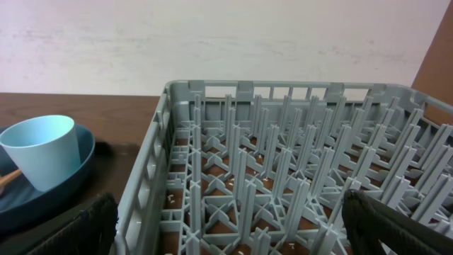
how much left or right till im lined up with the light blue cup
A) 8.6 inches to the right B) 8.6 inches to the left
B
How far ahead of your fingertips is the light blue cup, counting only the way the gripper faces?
A) 5.9 inches B) 11.1 inches
A
Please say if the blue plate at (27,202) is on the left or right of the tool.
A) left B) right
A
Report the distance the blue plate lies ahead of the fingertips along the gripper's heading.
A) 4.3 inches B) 2.0 inches
A
